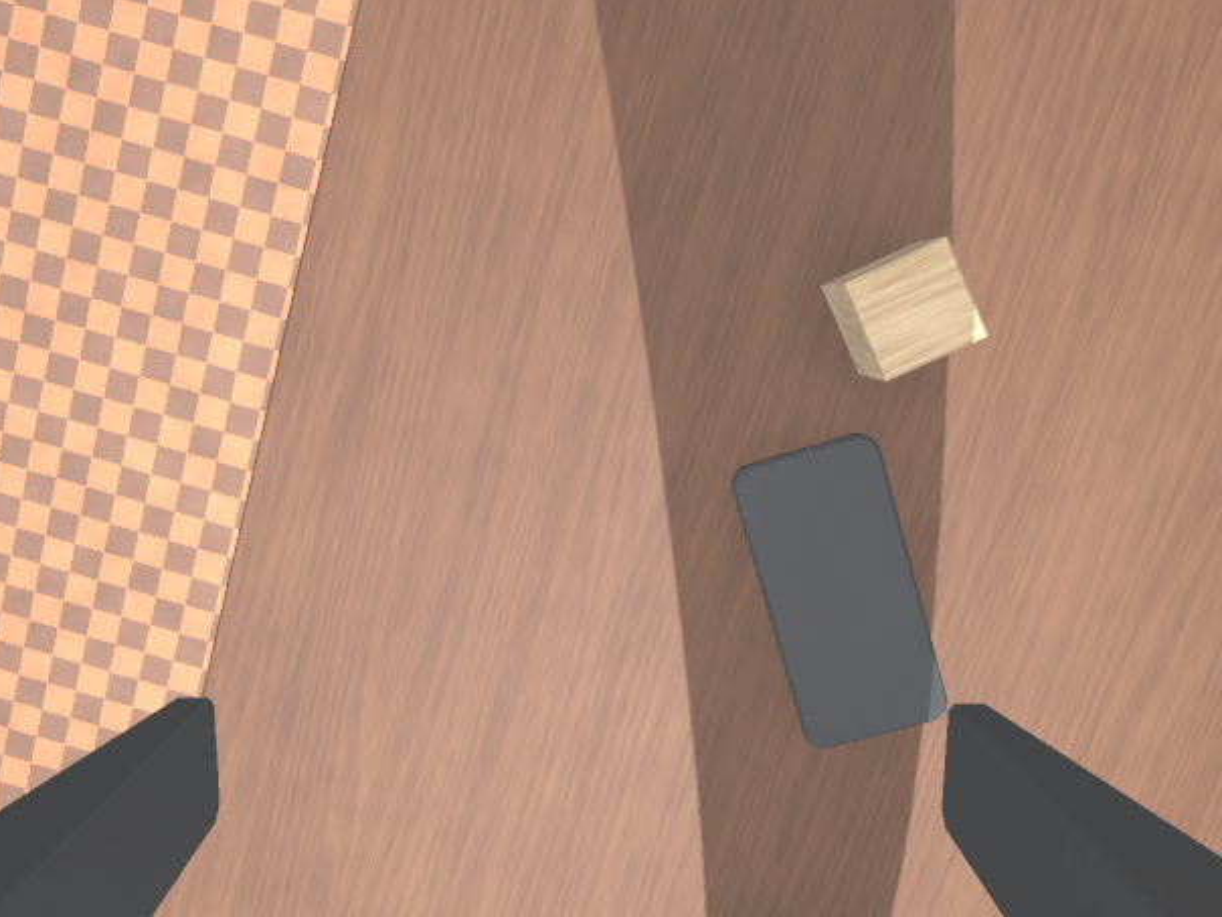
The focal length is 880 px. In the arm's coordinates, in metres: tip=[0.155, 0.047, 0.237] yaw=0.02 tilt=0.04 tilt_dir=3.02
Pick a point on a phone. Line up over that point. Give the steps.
Phone: pixel (840, 590)
Going straight down, the gripper lands at: (605, 431)
Offset right in the image ~ 0.111 m
Offset up in the image ~ -0.073 m
Image right, in the arm's axes = (cos(yaw), sin(yaw)) = (cos(0.02), sin(0.02)) = (1.000, 0.020)
Image up, in the arm's axes = (-sin(yaw), cos(yaw)) = (-0.020, 1.000)
Move = offset right * image right + offset up * image up = 0.111 * (1.000, 0.020) + (-0.073) * (-0.020, 1.000) = (0.112, -0.071) m
Target = tip + move = (0.155, 0.047) + (0.112, -0.071) = (0.267, -0.024) m
Length of the move = sqrt(0.112**2 + (-0.071)**2) = 0.133 m
Lined up to begin with (within 0.02 m)? 0.133 >= 0.02, so no
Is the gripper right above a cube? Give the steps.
Cube: pixel (905, 310)
Going straight down, the gripper lands at: (605, 431)
Offset right in the image ~ 0.122 m
Offset up in the image ~ 0.057 m
Image right, in the arm's axes = (cos(yaw), sin(yaw)) = (cos(0.02), sin(0.02)) = (1.000, 0.020)
Image up, in the arm's axes = (-sin(yaw), cos(yaw)) = (-0.020, 1.000)
Move = offset right * image right + offset up * image up = 0.122 * (1.000, 0.020) + 0.057 * (-0.020, 1.000) = (0.121, 0.059) m
Target = tip + move = (0.155, 0.047) + (0.121, 0.059) = (0.276, 0.106) m
Length of the move = sqrt(0.121**2 + 0.059**2) = 0.135 m
Lined up (within 0.02 m)? 0.135 >= 0.02, so no
